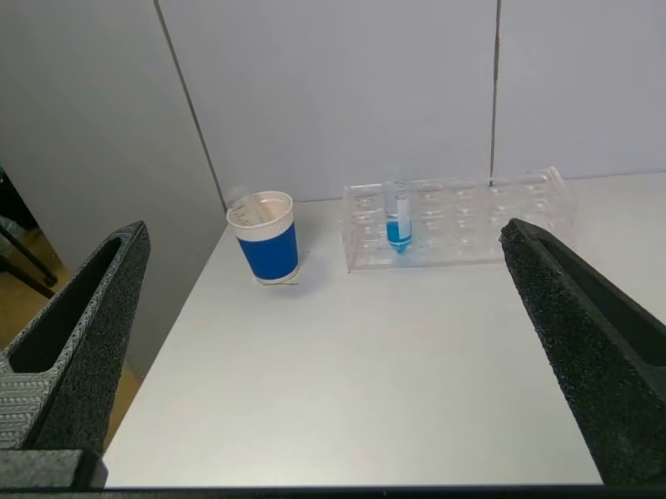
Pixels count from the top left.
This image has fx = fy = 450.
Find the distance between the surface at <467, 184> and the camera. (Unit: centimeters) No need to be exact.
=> 64 cm
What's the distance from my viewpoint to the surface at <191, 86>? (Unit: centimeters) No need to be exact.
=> 63 cm
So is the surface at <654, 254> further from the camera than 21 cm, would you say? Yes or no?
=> Yes
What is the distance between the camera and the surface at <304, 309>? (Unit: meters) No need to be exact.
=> 0.50 m
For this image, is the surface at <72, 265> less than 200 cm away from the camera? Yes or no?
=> Yes
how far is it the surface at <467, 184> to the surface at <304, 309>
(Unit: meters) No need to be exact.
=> 0.31 m
